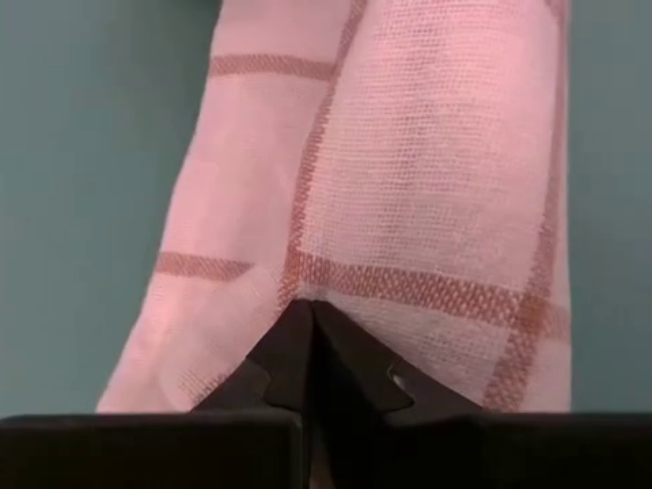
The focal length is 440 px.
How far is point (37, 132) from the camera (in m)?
0.14
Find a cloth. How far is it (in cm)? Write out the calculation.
Location: (371, 188)
Edge pixels: (170, 205), (565, 205)
Apparent span = 565 - 170 = 395 px
Actual span ≈ 9.6 cm
Distance = focal length · actual span / apparent span = 440 · 9.6 / 395 = 10.7 cm
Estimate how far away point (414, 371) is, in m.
0.07
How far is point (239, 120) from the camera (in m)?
0.12
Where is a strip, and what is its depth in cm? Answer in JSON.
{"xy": [230, 65], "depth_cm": 12.0}
